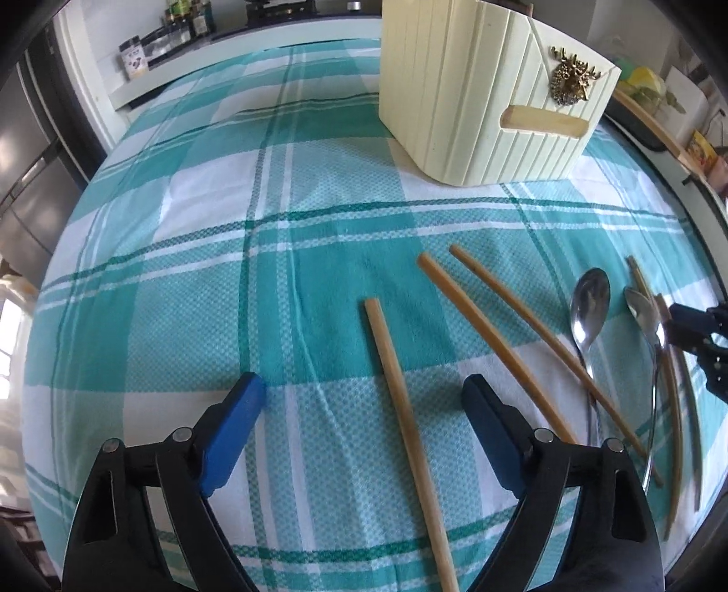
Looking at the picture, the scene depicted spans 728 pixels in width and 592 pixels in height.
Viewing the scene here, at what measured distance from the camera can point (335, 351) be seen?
0.120m

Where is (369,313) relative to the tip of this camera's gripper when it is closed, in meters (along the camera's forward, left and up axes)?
(-0.005, -0.004, 0.029)

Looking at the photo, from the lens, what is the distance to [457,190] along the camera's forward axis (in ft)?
0.546

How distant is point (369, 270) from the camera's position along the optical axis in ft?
0.452

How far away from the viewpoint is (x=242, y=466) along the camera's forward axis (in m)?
0.096

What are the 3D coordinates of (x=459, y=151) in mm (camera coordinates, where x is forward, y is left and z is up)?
(142, -58, 89)

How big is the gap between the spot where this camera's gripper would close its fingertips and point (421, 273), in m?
0.058

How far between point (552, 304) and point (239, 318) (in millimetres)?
165

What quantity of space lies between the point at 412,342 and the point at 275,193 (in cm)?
12.3

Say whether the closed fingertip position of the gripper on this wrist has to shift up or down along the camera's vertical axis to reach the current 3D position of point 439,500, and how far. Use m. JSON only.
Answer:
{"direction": "down", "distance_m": 0.046}

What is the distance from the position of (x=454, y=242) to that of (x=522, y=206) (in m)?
0.070

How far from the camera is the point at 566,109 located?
112mm

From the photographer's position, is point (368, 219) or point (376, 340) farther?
point (368, 219)

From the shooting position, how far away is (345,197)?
161mm

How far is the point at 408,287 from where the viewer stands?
134mm

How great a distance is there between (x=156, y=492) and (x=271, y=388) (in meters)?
0.088

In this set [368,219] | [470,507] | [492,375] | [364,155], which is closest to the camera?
[470,507]

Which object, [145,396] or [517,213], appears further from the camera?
[517,213]

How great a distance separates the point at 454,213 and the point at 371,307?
3.17 inches

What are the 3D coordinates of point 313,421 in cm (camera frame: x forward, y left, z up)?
(10.6, 2.0, -4.9)

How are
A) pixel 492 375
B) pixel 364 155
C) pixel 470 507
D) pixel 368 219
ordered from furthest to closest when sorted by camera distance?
1. pixel 364 155
2. pixel 368 219
3. pixel 492 375
4. pixel 470 507

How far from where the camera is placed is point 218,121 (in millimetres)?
220

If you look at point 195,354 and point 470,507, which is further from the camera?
point 195,354

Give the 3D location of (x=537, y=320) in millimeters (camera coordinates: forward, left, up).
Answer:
(119, -87, -9)

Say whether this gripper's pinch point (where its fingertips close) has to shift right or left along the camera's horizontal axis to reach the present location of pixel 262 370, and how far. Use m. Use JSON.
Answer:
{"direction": "left", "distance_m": 0.043}

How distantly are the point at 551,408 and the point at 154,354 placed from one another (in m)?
0.195

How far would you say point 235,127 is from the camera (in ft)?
0.687
